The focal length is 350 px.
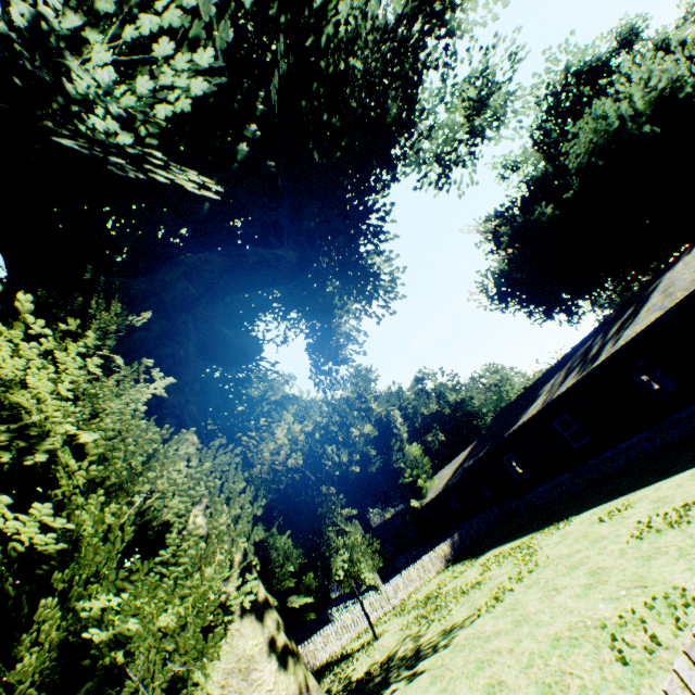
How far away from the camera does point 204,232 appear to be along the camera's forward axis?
865 inches

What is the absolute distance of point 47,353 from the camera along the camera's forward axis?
4992 mm

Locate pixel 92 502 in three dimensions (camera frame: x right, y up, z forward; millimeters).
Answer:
(-2488, -1512, 3395)

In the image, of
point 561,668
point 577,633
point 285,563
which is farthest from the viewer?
point 285,563

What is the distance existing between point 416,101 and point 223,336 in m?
16.7

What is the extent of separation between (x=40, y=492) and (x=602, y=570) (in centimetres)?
1121

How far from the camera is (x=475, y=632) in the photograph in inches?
377

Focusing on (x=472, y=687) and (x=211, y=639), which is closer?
(x=211, y=639)

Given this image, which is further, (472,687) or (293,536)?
(293,536)

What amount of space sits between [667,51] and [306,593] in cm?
5469

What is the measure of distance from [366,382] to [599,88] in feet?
123

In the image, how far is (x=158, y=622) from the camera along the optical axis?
3346 mm

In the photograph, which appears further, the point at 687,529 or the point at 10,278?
the point at 10,278

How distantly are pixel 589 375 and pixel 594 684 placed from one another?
16.0 meters

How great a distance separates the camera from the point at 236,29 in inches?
554

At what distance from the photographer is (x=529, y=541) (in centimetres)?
1560

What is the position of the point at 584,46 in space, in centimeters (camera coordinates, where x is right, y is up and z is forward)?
(2151, 2732, 3150)

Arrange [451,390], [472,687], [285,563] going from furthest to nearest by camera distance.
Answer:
[451,390]
[285,563]
[472,687]

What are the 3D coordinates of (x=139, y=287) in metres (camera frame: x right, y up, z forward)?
(-6.92, 2.01, 11.56)

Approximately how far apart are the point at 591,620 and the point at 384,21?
23332 millimetres

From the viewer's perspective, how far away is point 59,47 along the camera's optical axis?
461 cm

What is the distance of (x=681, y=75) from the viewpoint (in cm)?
2066

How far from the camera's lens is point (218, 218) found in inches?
883
